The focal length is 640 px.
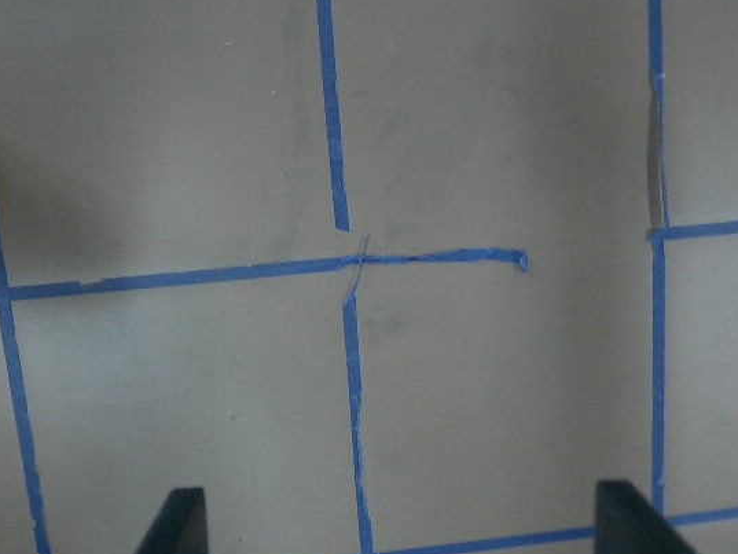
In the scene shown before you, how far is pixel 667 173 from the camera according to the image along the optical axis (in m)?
0.478

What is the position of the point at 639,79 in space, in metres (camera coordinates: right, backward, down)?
(0.195, -0.464, -0.143)

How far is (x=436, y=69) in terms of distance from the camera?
1.469 ft

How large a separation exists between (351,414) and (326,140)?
204 mm

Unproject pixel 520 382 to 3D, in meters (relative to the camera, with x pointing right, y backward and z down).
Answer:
(0.116, -0.495, 0.081)

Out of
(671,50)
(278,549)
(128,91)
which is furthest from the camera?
(278,549)

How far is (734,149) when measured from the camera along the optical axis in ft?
1.577

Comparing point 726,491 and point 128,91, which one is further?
point 726,491

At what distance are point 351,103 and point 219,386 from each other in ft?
0.744

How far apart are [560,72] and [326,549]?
0.400m

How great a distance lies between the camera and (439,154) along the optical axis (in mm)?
458

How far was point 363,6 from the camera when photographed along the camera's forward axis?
435 mm

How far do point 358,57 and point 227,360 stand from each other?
236 mm

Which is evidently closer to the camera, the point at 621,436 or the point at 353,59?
the point at 353,59

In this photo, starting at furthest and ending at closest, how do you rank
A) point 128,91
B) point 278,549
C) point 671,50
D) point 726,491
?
1. point 726,491
2. point 278,549
3. point 671,50
4. point 128,91

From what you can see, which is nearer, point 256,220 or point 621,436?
point 256,220

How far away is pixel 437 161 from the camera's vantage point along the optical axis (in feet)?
1.506

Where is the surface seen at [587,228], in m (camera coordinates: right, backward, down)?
(0.162, -0.479, -0.036)

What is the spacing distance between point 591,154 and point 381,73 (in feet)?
0.539

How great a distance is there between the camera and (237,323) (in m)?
0.464

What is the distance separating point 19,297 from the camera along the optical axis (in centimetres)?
44.4

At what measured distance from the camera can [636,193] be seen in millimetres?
479

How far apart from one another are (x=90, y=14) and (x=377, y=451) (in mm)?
372
